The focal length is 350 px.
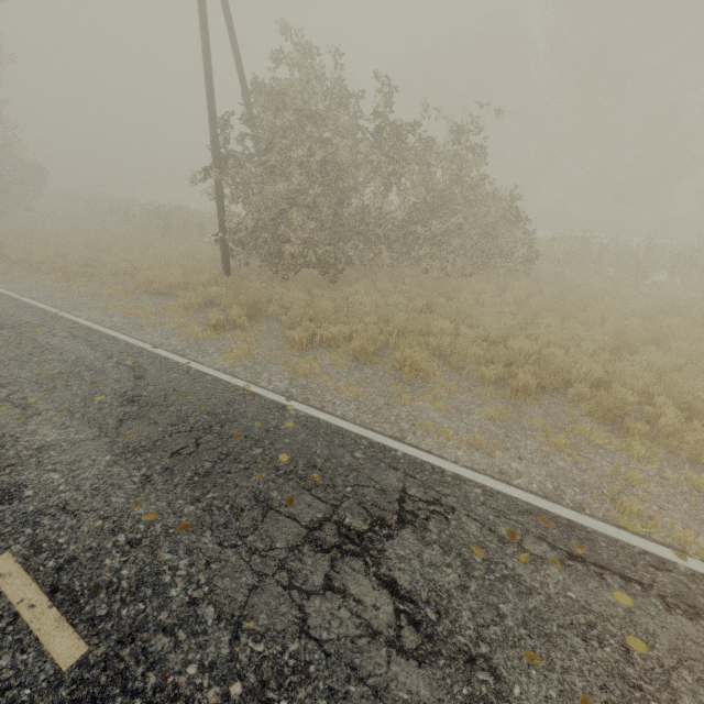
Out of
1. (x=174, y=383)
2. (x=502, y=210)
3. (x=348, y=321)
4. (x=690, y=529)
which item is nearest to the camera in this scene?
(x=690, y=529)

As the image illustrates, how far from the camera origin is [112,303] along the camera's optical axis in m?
10.2

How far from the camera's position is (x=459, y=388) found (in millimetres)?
6773

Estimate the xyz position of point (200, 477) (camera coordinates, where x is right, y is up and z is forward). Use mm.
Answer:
(-1858, -1547, 4324)

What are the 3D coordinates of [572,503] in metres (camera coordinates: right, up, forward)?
(2.73, -1.87, 4.36)

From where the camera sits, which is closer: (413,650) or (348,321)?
(413,650)

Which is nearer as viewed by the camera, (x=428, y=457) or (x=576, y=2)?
(x=428, y=457)

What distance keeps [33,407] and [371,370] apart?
571 centimetres

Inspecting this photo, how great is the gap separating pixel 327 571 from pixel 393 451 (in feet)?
6.32

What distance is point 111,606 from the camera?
3006 millimetres

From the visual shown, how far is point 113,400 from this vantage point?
5.75 meters

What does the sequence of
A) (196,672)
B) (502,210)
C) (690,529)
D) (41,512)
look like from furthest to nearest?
(502,210)
(690,529)
(41,512)
(196,672)

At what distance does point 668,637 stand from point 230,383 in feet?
20.6

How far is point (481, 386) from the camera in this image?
270 inches

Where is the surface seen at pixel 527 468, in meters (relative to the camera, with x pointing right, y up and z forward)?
(2.46, -1.62, 4.93)

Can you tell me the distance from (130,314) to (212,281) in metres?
3.41

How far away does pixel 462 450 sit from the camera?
17.0ft

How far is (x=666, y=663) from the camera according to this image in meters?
2.78

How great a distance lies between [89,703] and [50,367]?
6.12 meters

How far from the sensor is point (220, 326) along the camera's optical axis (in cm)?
904

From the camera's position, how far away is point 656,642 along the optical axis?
9.53ft

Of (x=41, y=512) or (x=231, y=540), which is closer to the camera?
(x=231, y=540)
